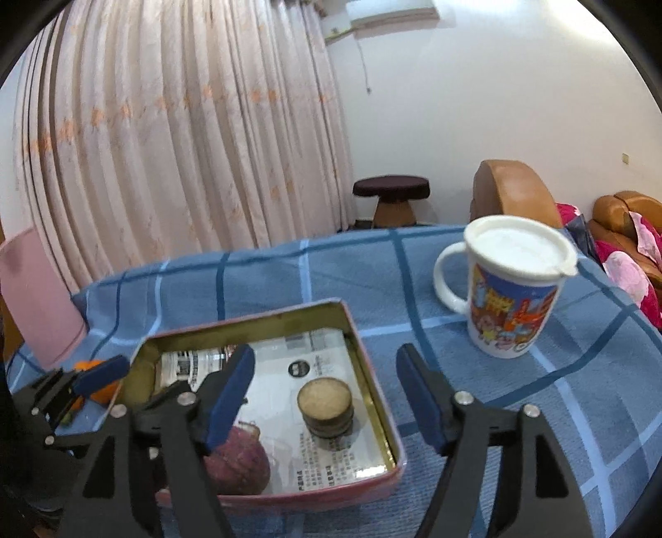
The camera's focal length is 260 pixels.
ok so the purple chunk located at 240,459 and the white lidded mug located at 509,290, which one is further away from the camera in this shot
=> the white lidded mug
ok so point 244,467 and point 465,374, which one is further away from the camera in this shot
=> point 465,374
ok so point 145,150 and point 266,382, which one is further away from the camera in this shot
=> point 145,150
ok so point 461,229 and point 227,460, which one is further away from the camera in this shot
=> point 461,229
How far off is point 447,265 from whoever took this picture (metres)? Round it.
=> roughly 0.24 m
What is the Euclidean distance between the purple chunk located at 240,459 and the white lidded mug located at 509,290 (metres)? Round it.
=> roughly 0.19 m
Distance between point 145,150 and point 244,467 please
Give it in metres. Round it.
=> roughly 1.33 m
